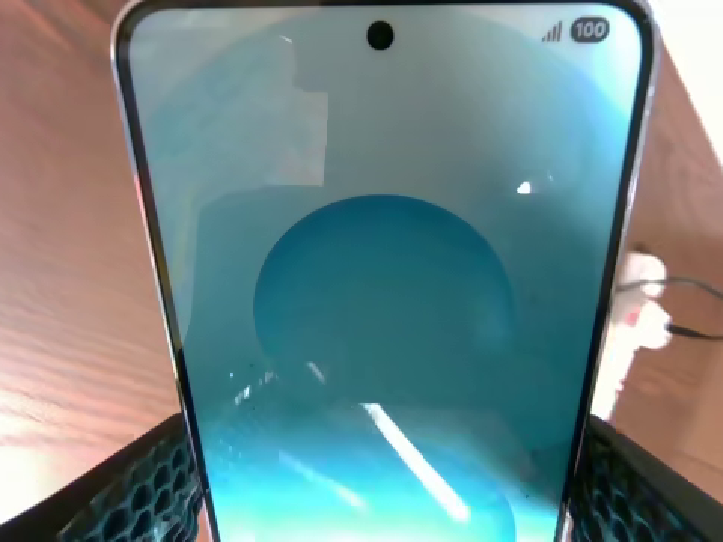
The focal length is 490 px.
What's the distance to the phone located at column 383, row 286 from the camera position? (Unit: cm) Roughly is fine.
7 centimeters
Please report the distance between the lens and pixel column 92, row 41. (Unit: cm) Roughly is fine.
23 centimeters
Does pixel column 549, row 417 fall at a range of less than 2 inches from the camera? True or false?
False
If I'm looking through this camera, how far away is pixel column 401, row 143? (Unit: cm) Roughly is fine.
7 centimeters
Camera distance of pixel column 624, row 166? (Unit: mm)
65 millimeters
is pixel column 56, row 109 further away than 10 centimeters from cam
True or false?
True
